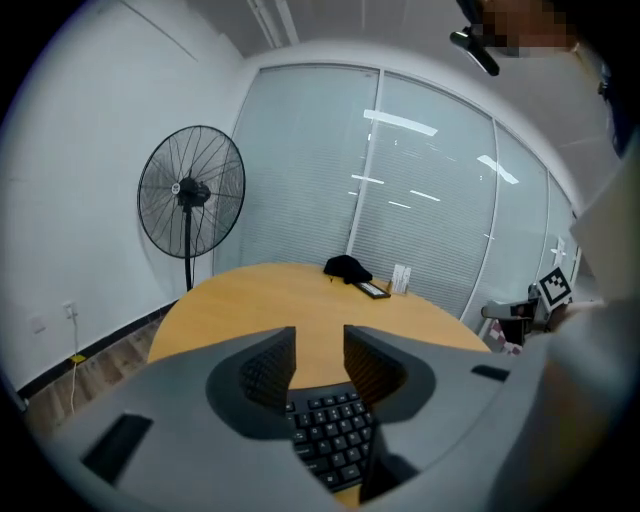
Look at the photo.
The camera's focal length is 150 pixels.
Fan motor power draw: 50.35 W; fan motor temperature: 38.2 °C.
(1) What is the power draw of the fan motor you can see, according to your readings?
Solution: 50.35 W
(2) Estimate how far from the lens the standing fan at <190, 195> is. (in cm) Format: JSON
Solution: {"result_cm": 66.0}
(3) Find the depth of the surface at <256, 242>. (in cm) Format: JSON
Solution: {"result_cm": 105.2}
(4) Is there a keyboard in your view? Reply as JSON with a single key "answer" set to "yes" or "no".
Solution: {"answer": "yes"}
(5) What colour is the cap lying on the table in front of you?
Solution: The cap is black.
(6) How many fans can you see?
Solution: Just one.
